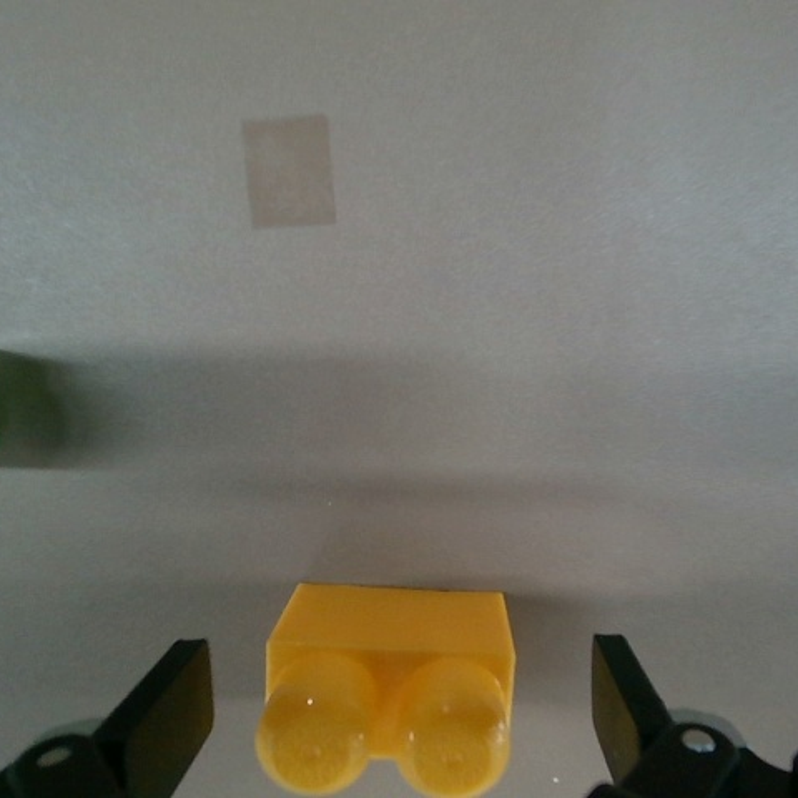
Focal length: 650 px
Query: Determine the vertical component, in the gripper camera image, of the small orange-yellow two-stud plastic brick's offset from the gripper's pointing line. Answer in a sentence.
Result: Aligning the fingers with the small orange-yellow two-stud plastic brick, as seen in the wrist camera, takes a vertical move of 0.006 meters down.
Query: What's the horizontal offset of the small orange-yellow two-stud plastic brick from the tool tip in this view? Answer in a sentence.
Result: Relative to the jaws, the side-to-side position of the small orange-yellow two-stud plastic brick is 0.002 meters to the left.
Query: For this image, determine the depth of the small orange-yellow two-stud plastic brick. Answer in a sentence.
Result: The camera is separated from the small orange-yellow two-stud plastic brick by 0.163 meters.
